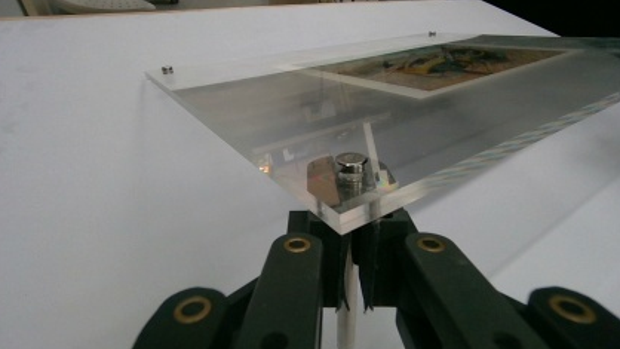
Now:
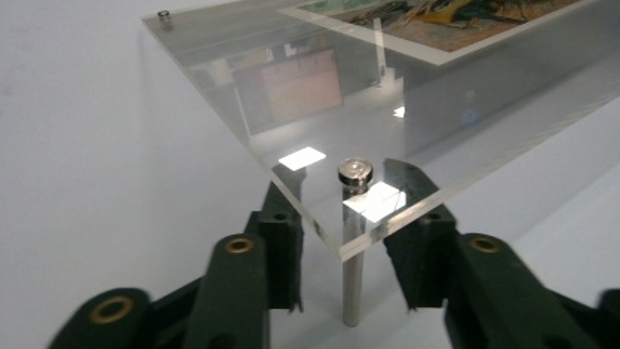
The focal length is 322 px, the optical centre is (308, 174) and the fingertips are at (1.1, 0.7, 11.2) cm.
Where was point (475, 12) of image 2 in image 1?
[447, 68]
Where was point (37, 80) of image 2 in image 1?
[39, 120]
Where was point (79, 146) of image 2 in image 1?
[75, 187]
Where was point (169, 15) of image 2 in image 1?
[172, 70]
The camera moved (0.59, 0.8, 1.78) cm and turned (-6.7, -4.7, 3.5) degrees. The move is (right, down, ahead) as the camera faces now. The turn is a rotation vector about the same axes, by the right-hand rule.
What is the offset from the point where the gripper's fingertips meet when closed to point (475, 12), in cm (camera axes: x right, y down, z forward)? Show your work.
In image 1: (447, 68)
Lens distortion: small
With the camera's turn undone = (447, 68) rotated by (6.7, 4.7, -3.5) degrees = (479, 9)
Parallax in x = 479 - 475 = 4 px, too small to triangulate
Depth by eye ~ 16.5 cm
Right of the camera = (x - centre x) * depth / focal length = (475 - 308) * 16.5 / 322 = 8.6 cm
Down from the camera = (y - centre y) * depth / focal length = (12 - 174) * 16.5 / 322 = -8.3 cm
Offset = (right, down, depth) - fingertips = (8.6, -8.3, 16.5) - (1.1, 0.7, 11.2) = (7.5, -9.0, 5.3) cm
Would the fingertips close on that exact spot? no
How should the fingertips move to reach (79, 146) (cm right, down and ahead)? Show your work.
In image 1: (75, 187)
Lens distortion: small
With the camera's turn undone = (75, 187) rotated by (6.7, 4.7, -3.5) degrees = (113, 162)
Parallax in x = 113 - 79 = 34 px
Pixels from centre = 113 - 308 = -195 px
Depth = (focal length * move right - pixels from centre * move ahead) / parallax = (322 * 0.59 - (-195) * 1.78) / 34 = (189.98 - (-347.1)) / 34 = 537.08 / 34 = 15.8 cm
Right of the camera ~ -11.4 cm
Down from the camera ~ -1.4 cm
Offset = (right, down, depth) - fingertips = (-11.4, -1.4, 15.8) - (1.1, 0.7, 11.2) = (-12.5, -2.1, 4.6) cm
Would the fingertips close on that exact spot? no
